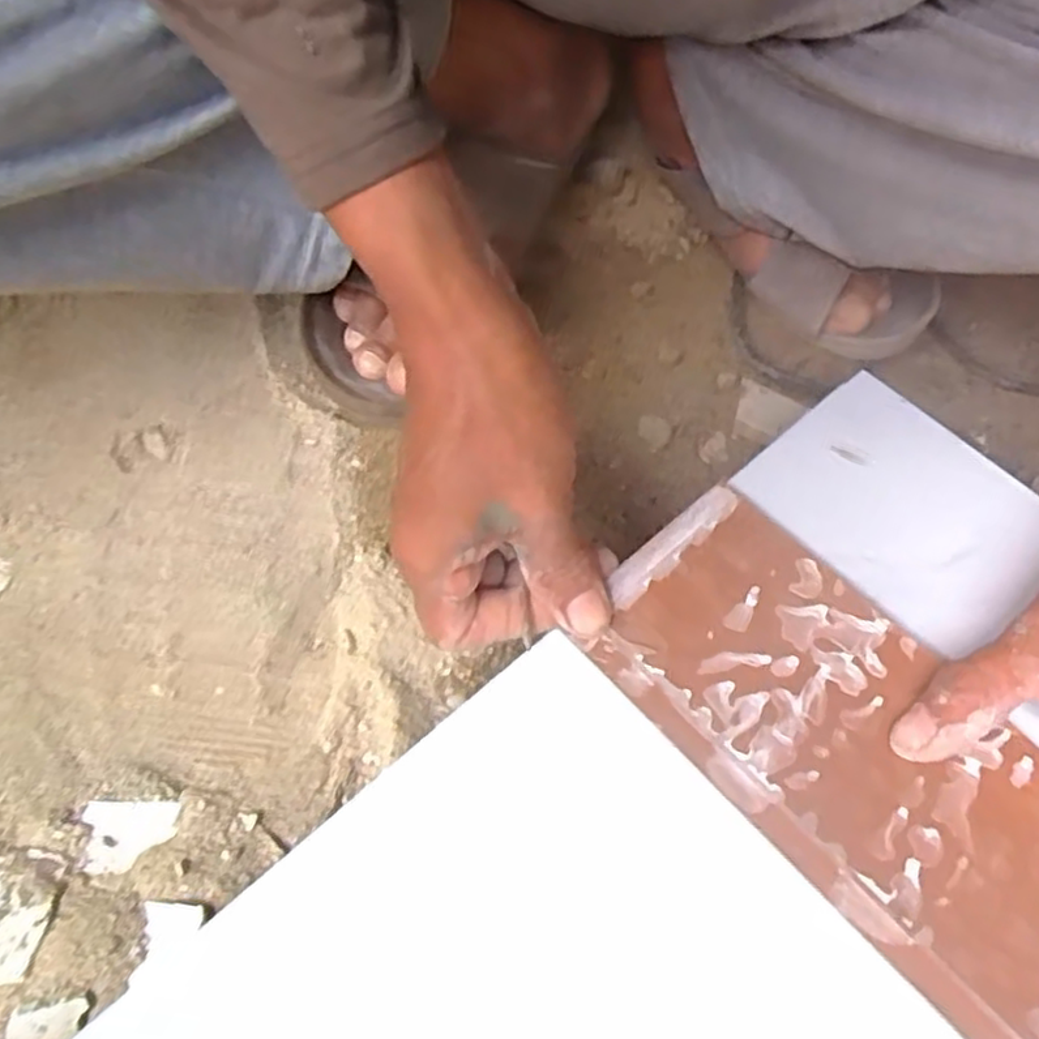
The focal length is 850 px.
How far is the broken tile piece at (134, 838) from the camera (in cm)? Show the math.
Edges: (80, 818), (178, 818)
Real size ~ 3.9 cm
Apparent size = 178 - 80 = 98 px
Distance from the camera = focal length * real size / apparent size = 850 * 3.9 / 98 = 33.8 cm
